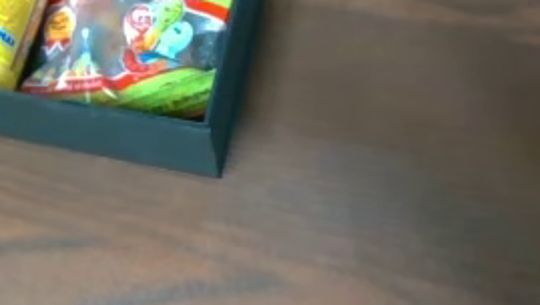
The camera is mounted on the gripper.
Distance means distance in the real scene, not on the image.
Distance, the spot at pixel (320, 247) to the spot at pixel (388, 97)?
0.105 m
Distance, the spot at pixel (368, 169) to the spot at pixel (205, 73)?
0.112 m
Distance, the spot at pixel (261, 169) to the spot at pixel (286, 63)?
0.073 m
Could you figure out which of the spot at pixel (261, 169) and the spot at pixel (169, 127) is farther away?
the spot at pixel (261, 169)
